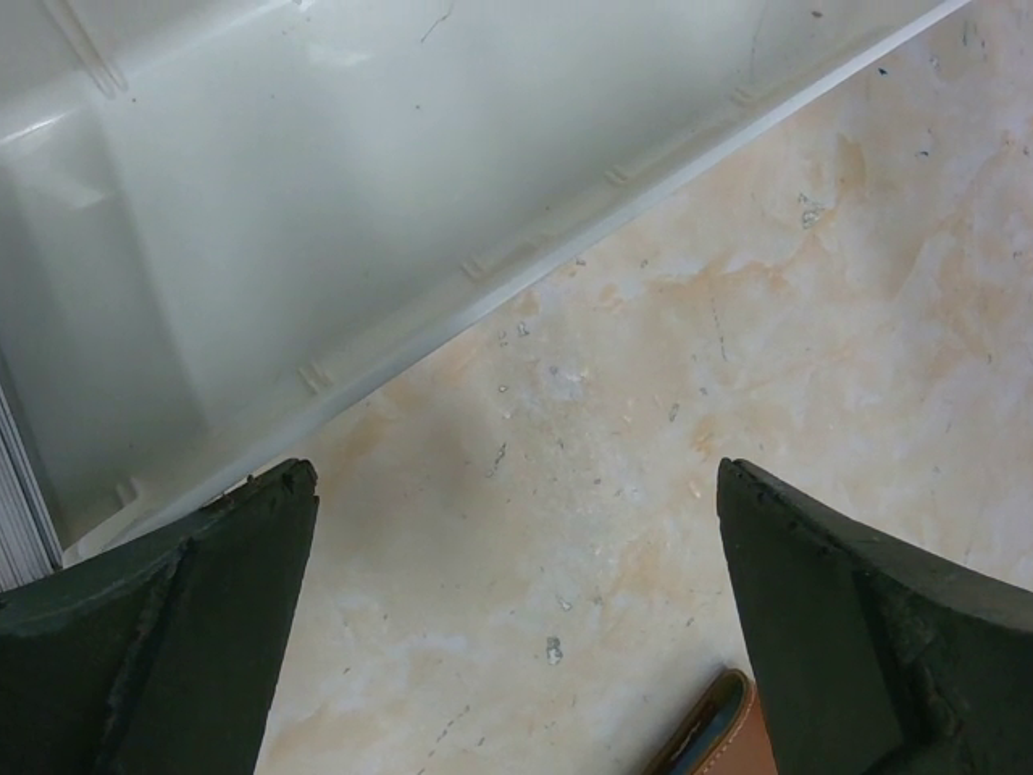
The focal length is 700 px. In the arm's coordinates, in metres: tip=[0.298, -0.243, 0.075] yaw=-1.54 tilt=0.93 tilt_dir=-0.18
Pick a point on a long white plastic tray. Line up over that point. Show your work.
Long white plastic tray: pixel (257, 186)
Going straight down, the gripper lands at: (457, 457)
Offset right in the picture ~ -0.057 m
Offset up in the picture ~ 0.074 m
Picture right, in the arm's axes = (cos(yaw), sin(yaw)) = (cos(-1.54), sin(-1.54)) = (0.031, -1.000)
Picture up, in the arm's axes = (-sin(yaw), cos(yaw)) = (1.000, 0.031)
Move = offset right * picture right + offset up * picture up = -0.057 * (0.031, -1.000) + 0.074 * (1.000, 0.031) = (0.072, 0.059) m
Target = tip + move = (0.298, -0.243) + (0.072, 0.059) = (0.370, -0.184) m
Distance to move = sqrt(0.072**2 + 0.059**2) = 0.093 m
Lined up already (within 0.02 m)? 0.093 >= 0.02, so no
